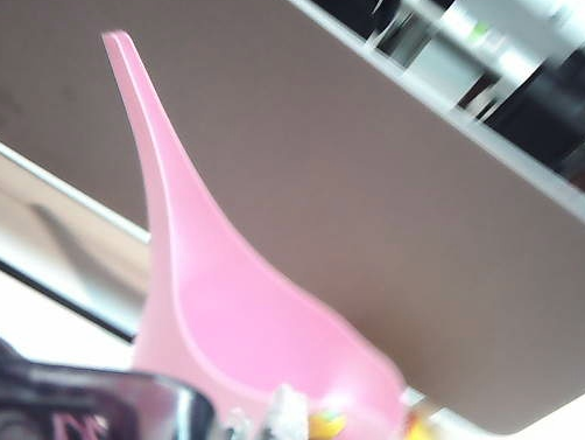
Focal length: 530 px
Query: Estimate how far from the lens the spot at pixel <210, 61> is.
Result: Approximately 49.3 cm.
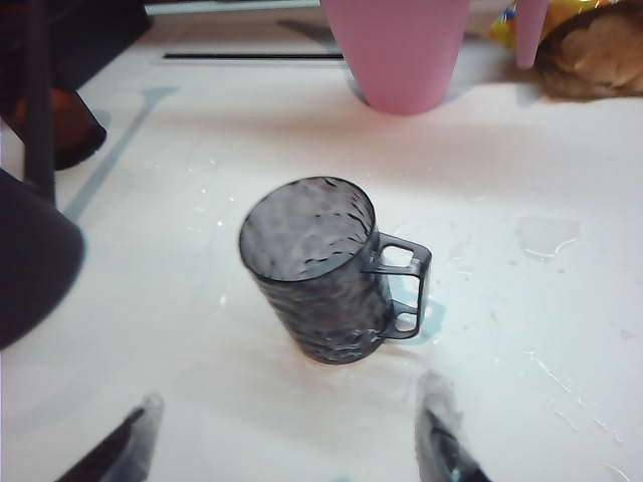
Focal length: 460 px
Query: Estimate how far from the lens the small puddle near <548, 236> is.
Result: Approximately 32.2 cm.
